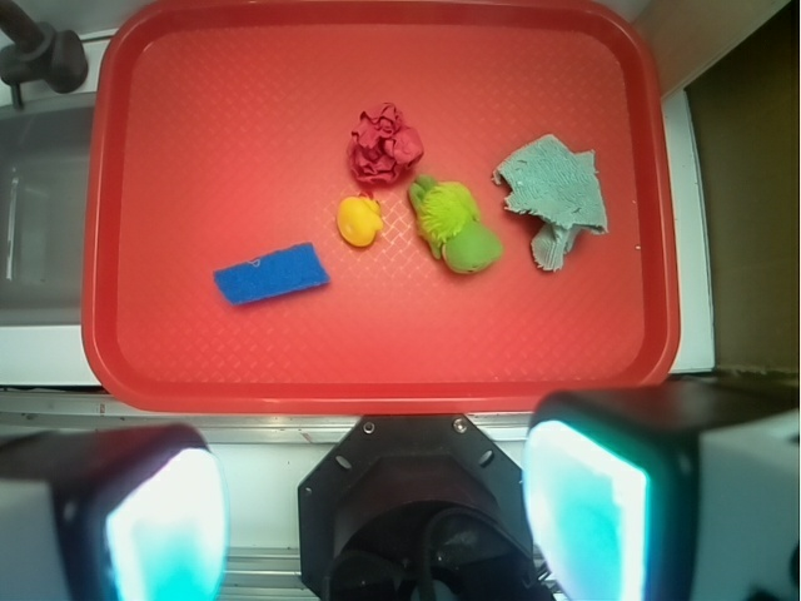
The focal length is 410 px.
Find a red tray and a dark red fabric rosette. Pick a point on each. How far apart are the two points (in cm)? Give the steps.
Red tray: pixel (376, 376), depth ≈ 28.9 cm
Dark red fabric rosette: pixel (382, 143), depth ≈ 27.0 cm
Offset in the image plane ≈ 15.6 cm
Depth offset = 28.9 − 27.0 = 1.9 cm
Straight-line distance = √(offset in the image plane² + depth offset²) = √(15.6² + 1.9²) = 15.7 cm
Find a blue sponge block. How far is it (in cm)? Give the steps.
Pixel: (270, 274)
Opposite edges: (221, 292), (319, 262)
Span in the image = √((319 − 221)² + (292 − 262)²) = 102 px
Actual span ≈ 7.2 cm
Distance from the camera = focal length × actual span / span in the image = 410 × 7.2 / 102 = 28.9 cm
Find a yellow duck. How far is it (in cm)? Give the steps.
Pixel: (359, 220)
Opposite edges: (360, 195), (360, 248)
Span in the image = 248 − 195 = 53 px
Actual span ≈ 3.5 cm
Distance from the camera = focal length × actual span / span in the image = 410 × 3.5 / 53 = 27.1 cm
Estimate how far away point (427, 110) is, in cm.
30.0
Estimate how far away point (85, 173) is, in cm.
29.8
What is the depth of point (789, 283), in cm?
24.2
